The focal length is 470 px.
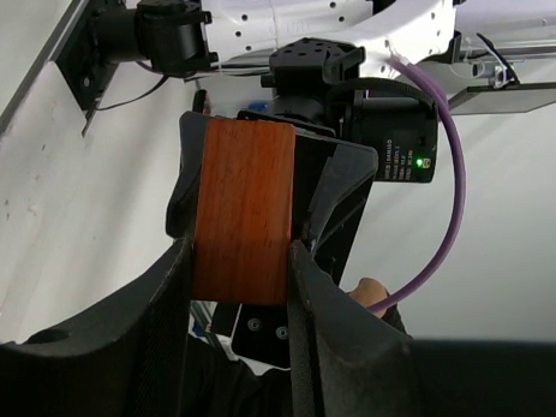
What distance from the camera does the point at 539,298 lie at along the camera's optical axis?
5.997ft

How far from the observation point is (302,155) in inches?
8.82

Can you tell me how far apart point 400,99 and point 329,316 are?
0.242 metres

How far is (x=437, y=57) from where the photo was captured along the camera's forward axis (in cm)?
52.2

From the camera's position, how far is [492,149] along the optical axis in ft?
3.916

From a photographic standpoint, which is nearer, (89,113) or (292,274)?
(292,274)

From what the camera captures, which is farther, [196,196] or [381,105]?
[381,105]

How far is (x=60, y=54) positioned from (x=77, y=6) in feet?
0.283

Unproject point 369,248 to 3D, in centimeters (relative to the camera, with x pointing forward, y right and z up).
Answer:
(168.3, 32.0, -13.8)

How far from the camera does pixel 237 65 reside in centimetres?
89.9

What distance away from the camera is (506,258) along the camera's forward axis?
63.62 inches

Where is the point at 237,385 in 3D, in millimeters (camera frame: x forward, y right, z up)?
(1154, -100, -428)

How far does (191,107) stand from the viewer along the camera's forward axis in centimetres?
97.4

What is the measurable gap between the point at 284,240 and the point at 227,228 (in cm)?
1.8

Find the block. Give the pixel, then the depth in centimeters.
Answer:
(244, 210), 14.5 centimeters

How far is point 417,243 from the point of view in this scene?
163.4 centimetres

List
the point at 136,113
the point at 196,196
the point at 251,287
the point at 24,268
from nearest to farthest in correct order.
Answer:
1. the point at 251,287
2. the point at 196,196
3. the point at 24,268
4. the point at 136,113

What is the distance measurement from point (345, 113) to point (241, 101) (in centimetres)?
80.4
